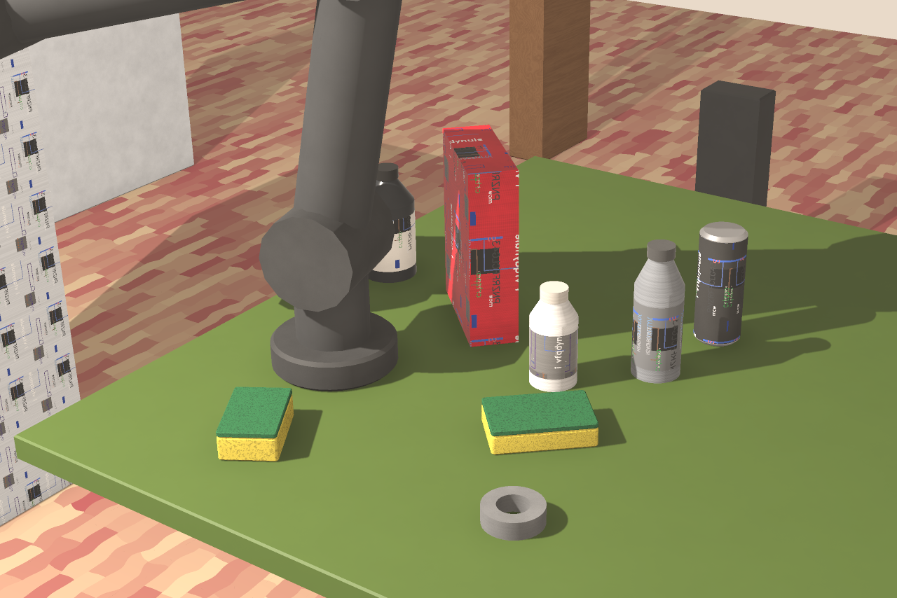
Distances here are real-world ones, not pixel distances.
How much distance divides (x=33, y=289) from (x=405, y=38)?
3406 millimetres

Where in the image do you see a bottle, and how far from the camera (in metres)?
[553, 339], 1.526 metres

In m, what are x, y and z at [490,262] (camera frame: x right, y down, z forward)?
(0.047, -0.041, 1.609)

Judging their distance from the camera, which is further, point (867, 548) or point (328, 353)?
point (328, 353)

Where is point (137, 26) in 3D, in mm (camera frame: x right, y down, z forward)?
(-915, -801, 4267)

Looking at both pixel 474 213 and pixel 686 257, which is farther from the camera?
pixel 686 257

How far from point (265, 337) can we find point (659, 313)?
0.461m

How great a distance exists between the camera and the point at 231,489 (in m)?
1.393

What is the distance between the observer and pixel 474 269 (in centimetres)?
160.9

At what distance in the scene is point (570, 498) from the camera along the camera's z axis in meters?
1.368

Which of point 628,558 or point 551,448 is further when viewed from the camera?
point 551,448

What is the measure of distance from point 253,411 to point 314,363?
0.113m

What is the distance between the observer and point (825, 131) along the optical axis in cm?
478.8

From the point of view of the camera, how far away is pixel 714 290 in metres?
1.609

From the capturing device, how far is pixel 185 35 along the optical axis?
6.011 m

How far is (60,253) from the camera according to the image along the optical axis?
3.993m

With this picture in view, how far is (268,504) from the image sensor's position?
1.368 m

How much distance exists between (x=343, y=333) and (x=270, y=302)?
228mm
